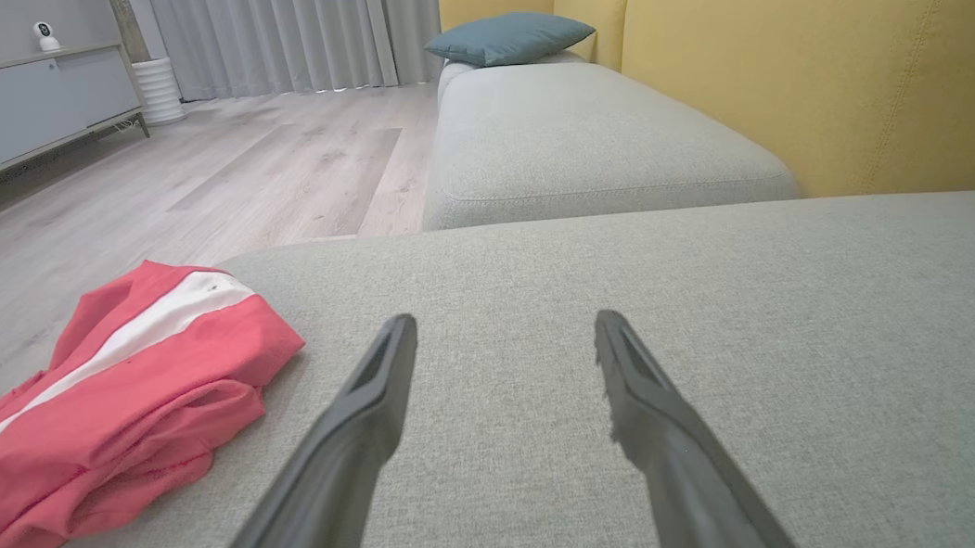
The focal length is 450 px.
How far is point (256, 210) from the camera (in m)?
1.502
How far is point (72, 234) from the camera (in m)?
1.422
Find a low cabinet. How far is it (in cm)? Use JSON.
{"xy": [2, 108], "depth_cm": 165.3}
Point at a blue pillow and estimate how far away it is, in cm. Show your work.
Pixel: (508, 35)
Edges: (425, 46), (594, 32)
Apparent size = sqrt((594 - 425)**2 + (46 - 32)**2) = 170 px
Actual size ~ 65.1 cm
Distance from the camera = focal length * actual size / apparent size = 450 * 65.1 / 170 = 172.3 cm
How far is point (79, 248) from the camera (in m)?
1.339
